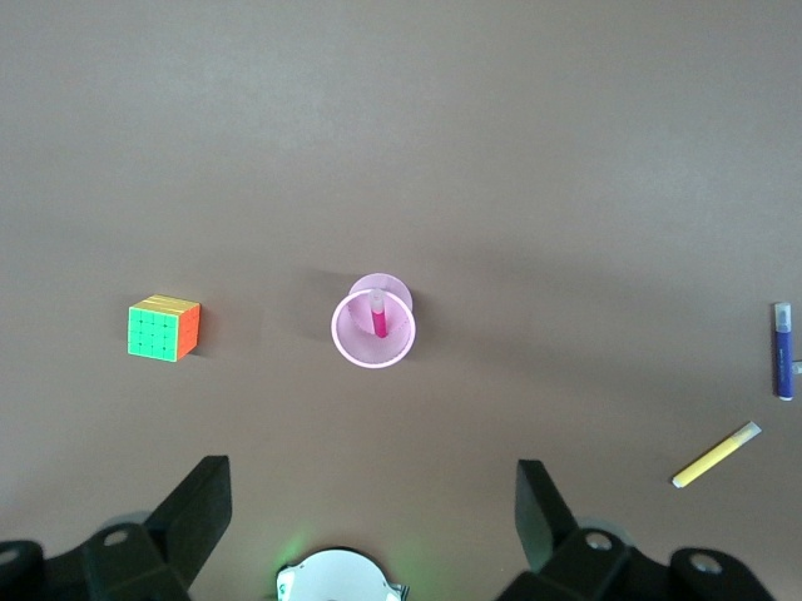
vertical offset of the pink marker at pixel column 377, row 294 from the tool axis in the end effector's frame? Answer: 4.3 centimeters up.
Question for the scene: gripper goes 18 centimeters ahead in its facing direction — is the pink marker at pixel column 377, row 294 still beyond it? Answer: Yes.
